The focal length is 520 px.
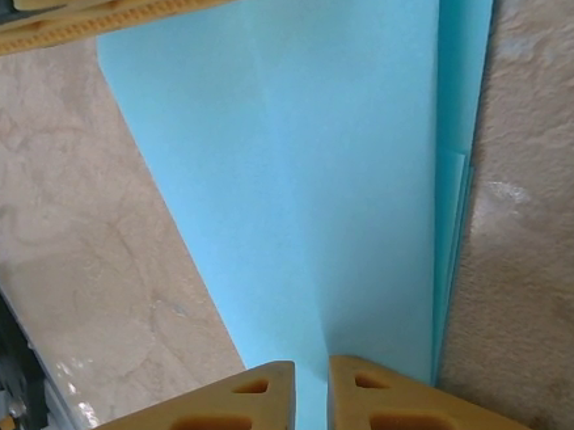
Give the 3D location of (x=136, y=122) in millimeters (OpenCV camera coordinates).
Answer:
(-40, -25, 138)

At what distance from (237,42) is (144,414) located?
65 mm

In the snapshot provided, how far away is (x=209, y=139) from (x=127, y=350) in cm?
10.9

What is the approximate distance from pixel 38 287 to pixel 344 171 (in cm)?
23.7

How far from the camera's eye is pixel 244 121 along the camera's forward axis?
0.331 ft

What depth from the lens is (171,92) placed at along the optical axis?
0.12m

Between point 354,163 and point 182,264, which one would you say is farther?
point 182,264

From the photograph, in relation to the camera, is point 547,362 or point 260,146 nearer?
point 547,362

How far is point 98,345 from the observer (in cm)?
21.5

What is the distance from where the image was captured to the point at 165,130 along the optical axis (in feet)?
0.42

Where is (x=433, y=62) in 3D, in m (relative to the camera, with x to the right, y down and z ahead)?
(0.019, -0.020, 0.066)

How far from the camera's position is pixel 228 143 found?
107mm

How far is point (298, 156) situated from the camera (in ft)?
0.30

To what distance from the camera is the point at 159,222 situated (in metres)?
0.14

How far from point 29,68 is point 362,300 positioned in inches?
6.70

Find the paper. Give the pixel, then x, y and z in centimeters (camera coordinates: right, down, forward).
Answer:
(325,146), at (0.6, -1.1, 8.5)

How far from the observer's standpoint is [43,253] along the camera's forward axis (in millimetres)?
248

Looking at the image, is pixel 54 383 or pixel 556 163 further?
pixel 54 383
